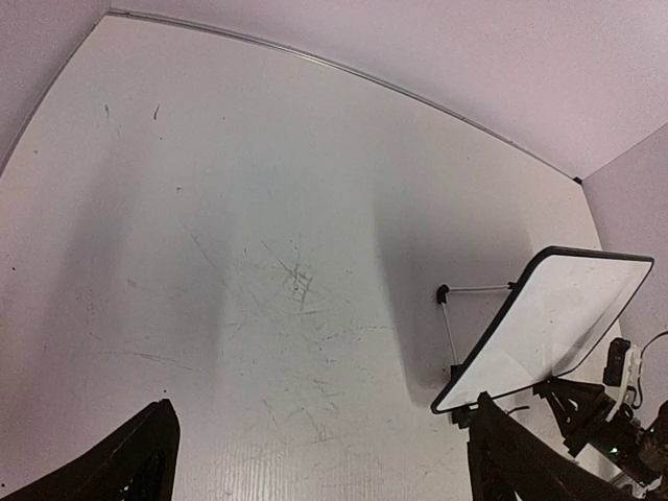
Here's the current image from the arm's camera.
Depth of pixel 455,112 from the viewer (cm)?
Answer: 64.8 centimeters.
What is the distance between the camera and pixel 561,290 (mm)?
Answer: 263 millimeters.
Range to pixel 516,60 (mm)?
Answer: 511 millimeters.
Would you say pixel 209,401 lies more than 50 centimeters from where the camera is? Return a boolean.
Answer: False
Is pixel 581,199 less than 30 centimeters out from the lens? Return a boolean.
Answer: False
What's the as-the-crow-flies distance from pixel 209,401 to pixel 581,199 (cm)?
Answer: 91.7 centimeters.
